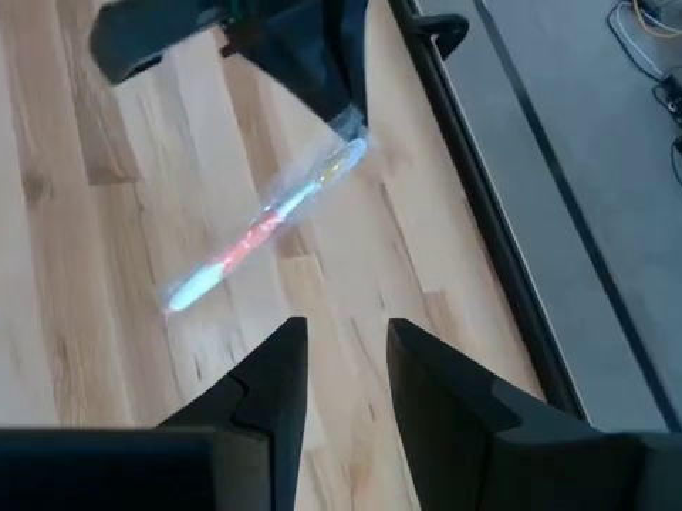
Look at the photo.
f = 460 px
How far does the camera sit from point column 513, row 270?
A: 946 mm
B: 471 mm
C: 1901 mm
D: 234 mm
B: 471 mm
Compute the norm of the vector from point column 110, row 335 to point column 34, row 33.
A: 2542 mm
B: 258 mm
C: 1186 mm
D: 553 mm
B: 258 mm
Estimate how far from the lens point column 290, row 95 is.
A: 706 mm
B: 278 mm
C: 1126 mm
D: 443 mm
D: 443 mm
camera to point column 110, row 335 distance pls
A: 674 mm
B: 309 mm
B: 309 mm
